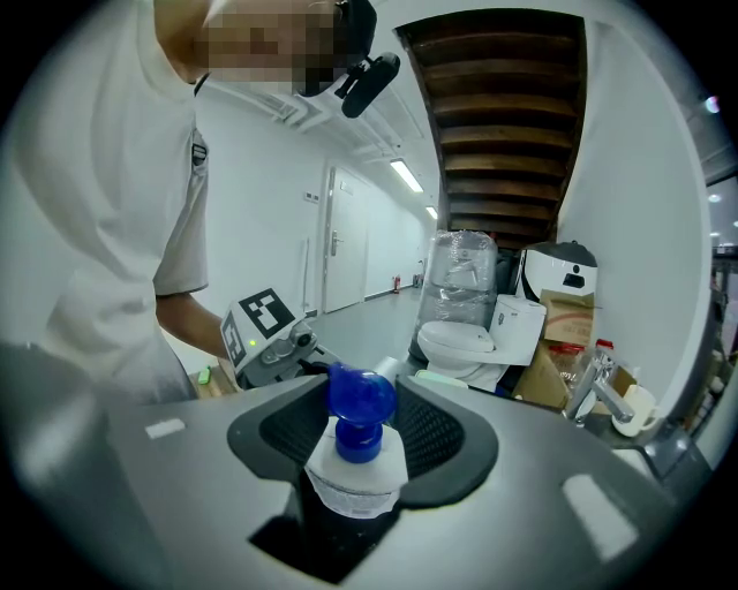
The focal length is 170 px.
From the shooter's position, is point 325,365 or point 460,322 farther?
point 460,322

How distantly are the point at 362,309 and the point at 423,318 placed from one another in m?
1.446

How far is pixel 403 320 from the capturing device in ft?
7.551

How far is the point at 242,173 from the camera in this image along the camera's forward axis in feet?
3.805

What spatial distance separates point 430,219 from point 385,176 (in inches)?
110.08

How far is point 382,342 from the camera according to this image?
170.0 centimetres

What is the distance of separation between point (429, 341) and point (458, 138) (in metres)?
1.619

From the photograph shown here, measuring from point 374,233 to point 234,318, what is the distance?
302.8cm

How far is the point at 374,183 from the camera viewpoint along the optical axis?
2704 mm

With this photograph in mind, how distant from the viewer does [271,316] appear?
0.182 m

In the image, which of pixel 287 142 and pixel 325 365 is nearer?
pixel 325 365

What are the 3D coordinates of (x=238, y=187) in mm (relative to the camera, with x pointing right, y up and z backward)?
(-1097, 890, -1167)

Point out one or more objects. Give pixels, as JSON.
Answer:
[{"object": "faucet", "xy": [610, 402]}, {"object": "white bottle", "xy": [355, 473]}]

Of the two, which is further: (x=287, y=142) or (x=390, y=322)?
(x=390, y=322)

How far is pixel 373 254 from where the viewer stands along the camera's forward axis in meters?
3.053

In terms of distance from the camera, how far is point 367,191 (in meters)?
2.588

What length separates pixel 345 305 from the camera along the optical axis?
2629 millimetres

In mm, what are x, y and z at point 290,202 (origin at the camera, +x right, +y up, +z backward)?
(-793, 926, -1623)
